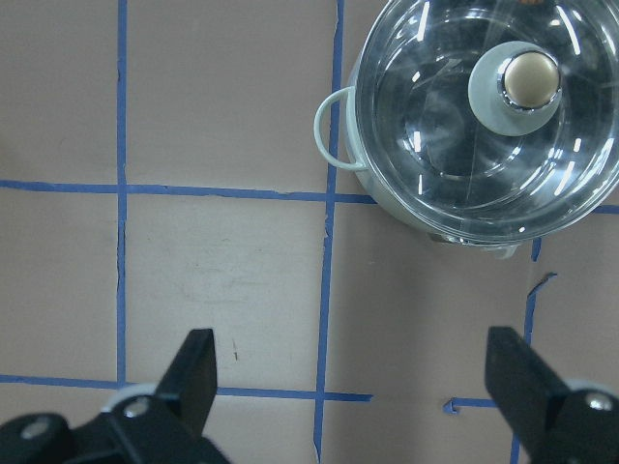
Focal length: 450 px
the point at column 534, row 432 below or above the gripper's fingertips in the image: Below
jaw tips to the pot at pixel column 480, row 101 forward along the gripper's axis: 202 mm
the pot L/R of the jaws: Right
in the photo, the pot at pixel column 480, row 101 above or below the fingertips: Above
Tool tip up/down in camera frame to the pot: Up
